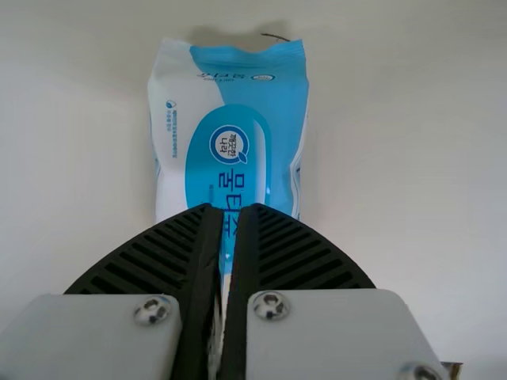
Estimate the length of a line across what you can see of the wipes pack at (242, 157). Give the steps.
Real size ≈ 7.5 cm
Edges: (155, 157), (299, 158)
Size in the image = √((299 - 155)² + (158 - 157)²) = 144 px
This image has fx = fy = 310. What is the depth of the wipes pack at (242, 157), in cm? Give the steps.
Depth = focal length × real size / size in the image = 310 × 7.5 / 144 = 16.1 cm
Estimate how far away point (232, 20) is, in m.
0.18
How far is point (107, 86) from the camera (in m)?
0.19
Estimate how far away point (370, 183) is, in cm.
21.4
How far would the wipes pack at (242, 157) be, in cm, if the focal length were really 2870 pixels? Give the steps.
Depth = focal length × real size / size in the image = 2870 × 7.5 / 144 = 149.5 cm
